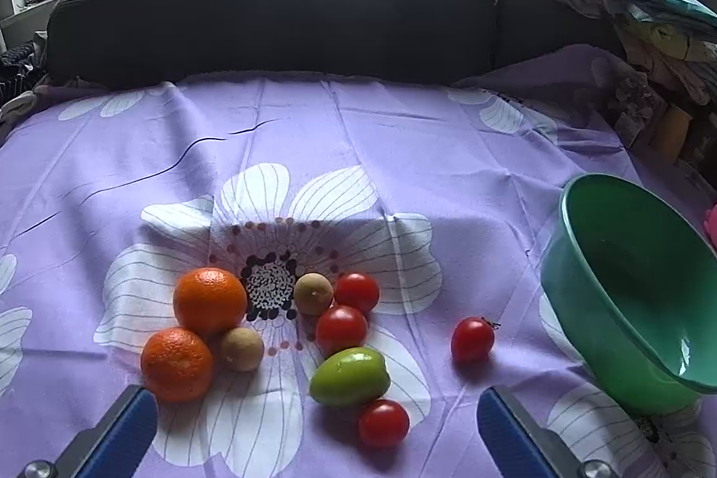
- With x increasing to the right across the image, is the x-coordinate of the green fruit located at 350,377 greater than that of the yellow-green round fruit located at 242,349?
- yes
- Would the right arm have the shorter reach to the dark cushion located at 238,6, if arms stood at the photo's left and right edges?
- no
